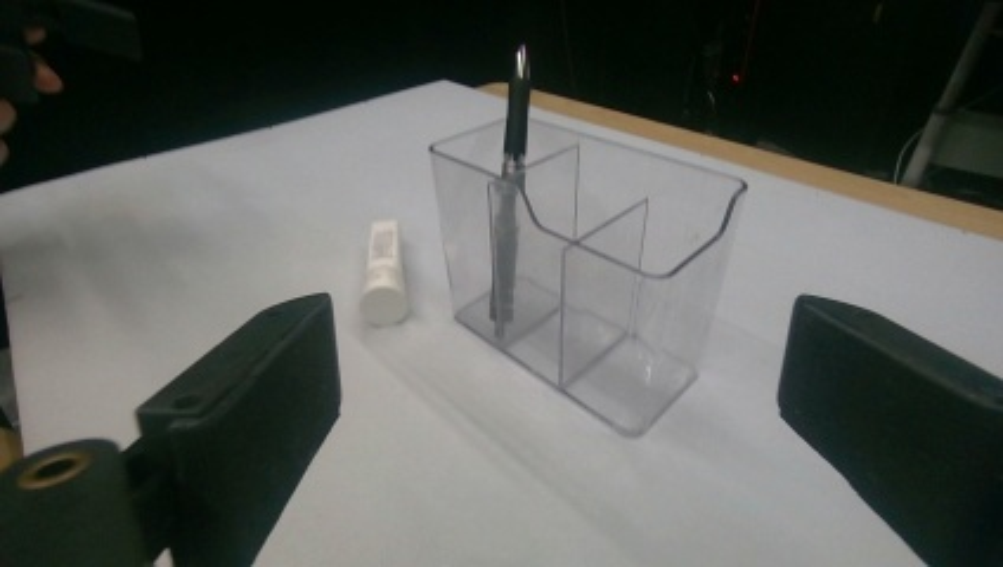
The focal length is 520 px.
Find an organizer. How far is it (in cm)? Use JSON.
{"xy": [597, 199], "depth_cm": 25.3}
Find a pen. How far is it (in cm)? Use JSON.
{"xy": [516, 119], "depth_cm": 25.7}
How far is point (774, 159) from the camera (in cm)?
51.0
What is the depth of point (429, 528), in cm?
19.5
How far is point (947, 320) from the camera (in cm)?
28.2
